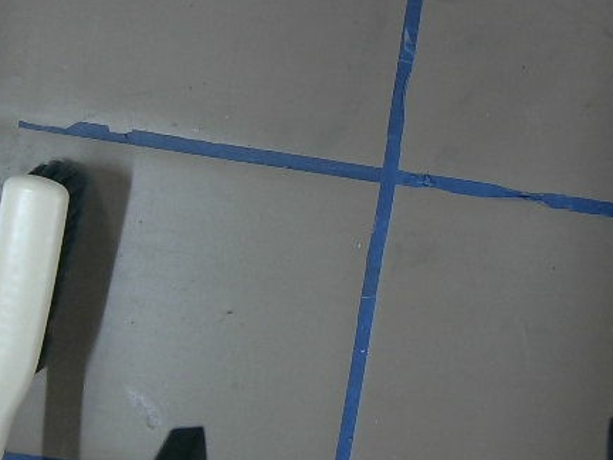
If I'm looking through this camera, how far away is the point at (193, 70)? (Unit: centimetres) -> About 44.0 centimetres.
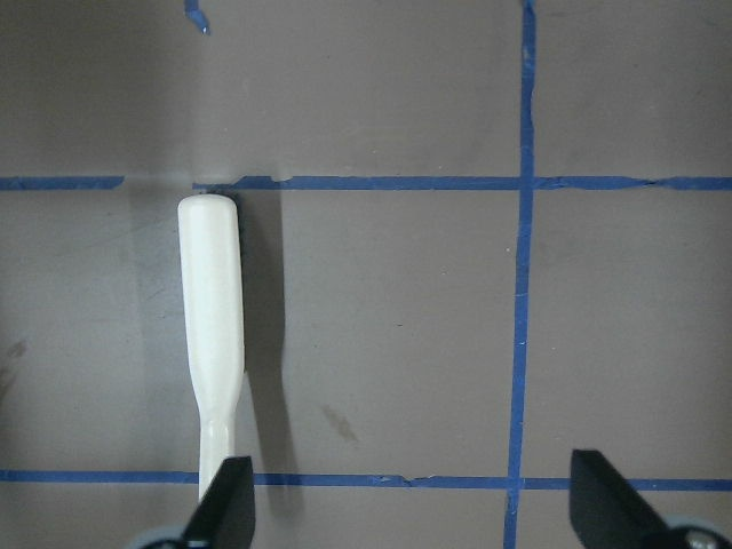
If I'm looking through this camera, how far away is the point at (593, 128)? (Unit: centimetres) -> About 36.9 centimetres.
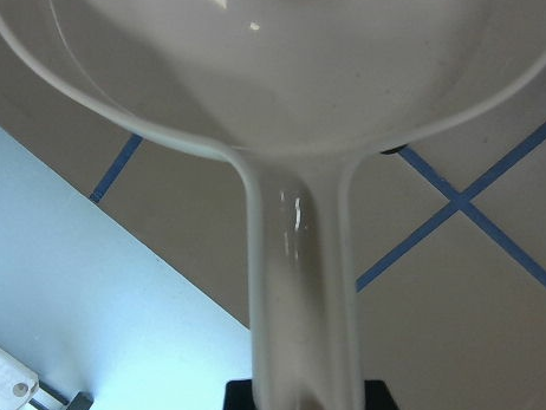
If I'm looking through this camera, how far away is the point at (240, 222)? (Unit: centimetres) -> About 49.6 centimetres.
